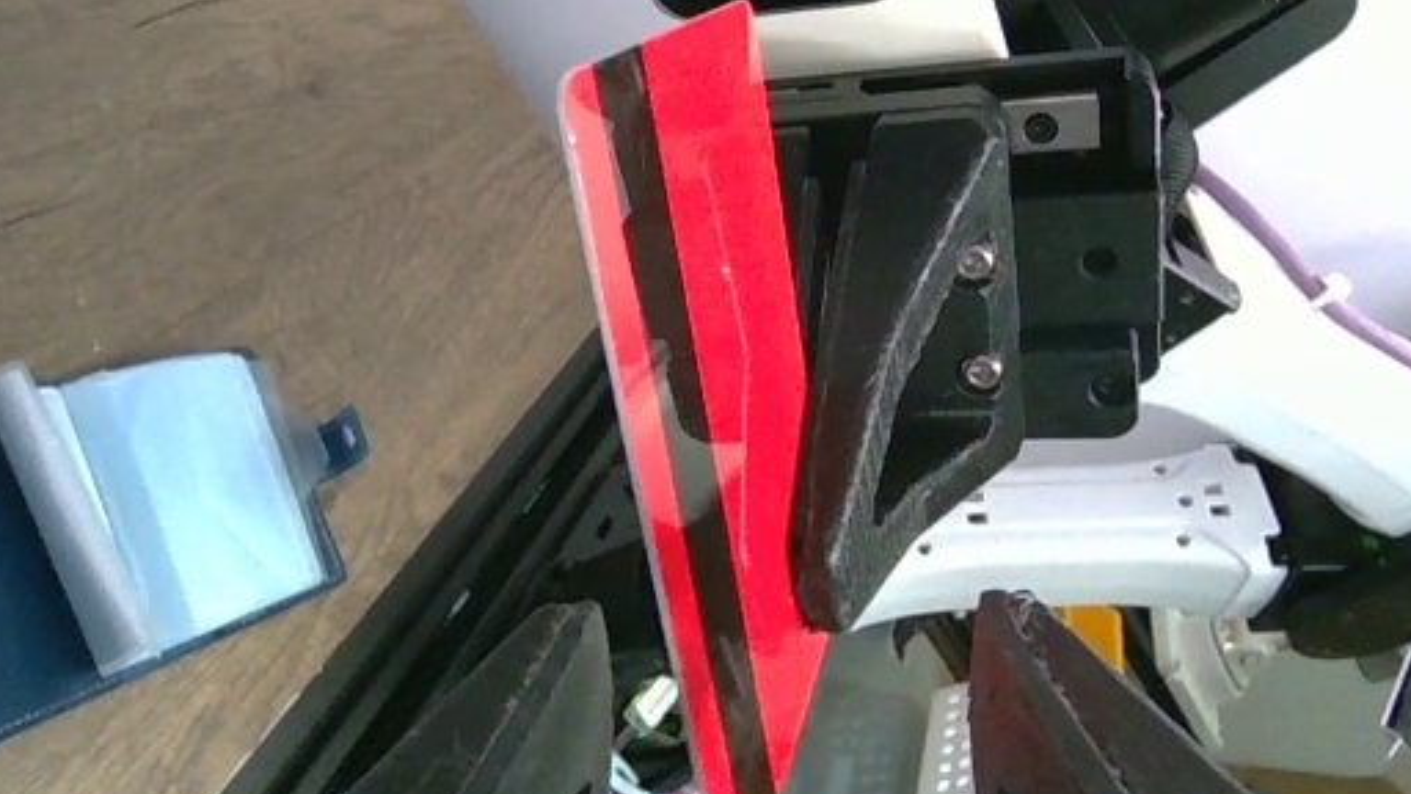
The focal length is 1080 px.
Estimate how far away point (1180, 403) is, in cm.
36.7
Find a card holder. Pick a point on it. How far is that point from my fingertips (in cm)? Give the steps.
Where the fingertips would meet: at (792, 665), depth ≈ 9.5 cm
Card holder: at (73, 516), depth ≈ 31.3 cm
Forward = object depth - fingertip depth = 31.3 - 9.5 = 21.8 cm
Right of the fingertips ≈ -21.0 cm
Down from the fingertips ≈ 3.7 cm
Total distance = sqrt(forward^2 + right^2 + down^2) = sqrt(21.8^2 + (-21.0)^2 + 3.7^2) = 30.5 cm
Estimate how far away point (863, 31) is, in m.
0.20
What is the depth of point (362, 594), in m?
0.44
